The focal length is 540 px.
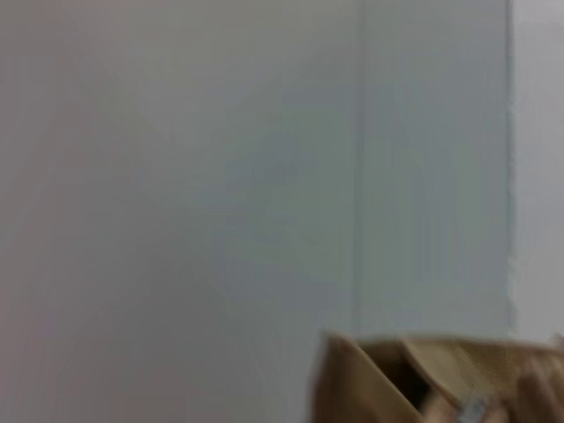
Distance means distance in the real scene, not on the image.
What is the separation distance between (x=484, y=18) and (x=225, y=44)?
0.504 metres

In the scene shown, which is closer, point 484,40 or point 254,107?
point 254,107

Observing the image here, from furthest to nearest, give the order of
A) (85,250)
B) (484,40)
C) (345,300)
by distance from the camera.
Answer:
(484,40)
(345,300)
(85,250)

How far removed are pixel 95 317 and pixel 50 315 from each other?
3.7 centimetres

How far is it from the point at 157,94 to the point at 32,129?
4.55 inches

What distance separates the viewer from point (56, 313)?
44.3cm

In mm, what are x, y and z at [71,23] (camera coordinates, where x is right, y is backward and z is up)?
(-170, -451, 159)

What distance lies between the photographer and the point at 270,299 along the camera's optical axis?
57.8cm

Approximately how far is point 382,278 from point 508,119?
39.3 centimetres

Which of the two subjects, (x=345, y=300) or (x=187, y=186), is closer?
(x=187, y=186)

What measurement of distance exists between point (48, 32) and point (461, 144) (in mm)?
593

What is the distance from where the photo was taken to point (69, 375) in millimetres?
449

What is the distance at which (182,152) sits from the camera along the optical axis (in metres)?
0.514

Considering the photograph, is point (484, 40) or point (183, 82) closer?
point (183, 82)

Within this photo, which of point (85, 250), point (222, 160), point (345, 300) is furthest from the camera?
point (345, 300)

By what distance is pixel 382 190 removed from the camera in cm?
70.1

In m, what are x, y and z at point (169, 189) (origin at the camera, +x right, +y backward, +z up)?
(-0.100, -0.505, 0.023)

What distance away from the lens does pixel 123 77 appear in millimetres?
479

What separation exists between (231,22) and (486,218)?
51.7cm

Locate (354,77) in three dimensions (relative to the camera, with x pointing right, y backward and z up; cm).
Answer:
(9.8, -67.0, 16.9)

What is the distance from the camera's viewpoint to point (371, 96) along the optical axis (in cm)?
68.9

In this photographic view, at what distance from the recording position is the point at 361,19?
0.679 m

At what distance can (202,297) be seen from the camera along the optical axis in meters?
0.526
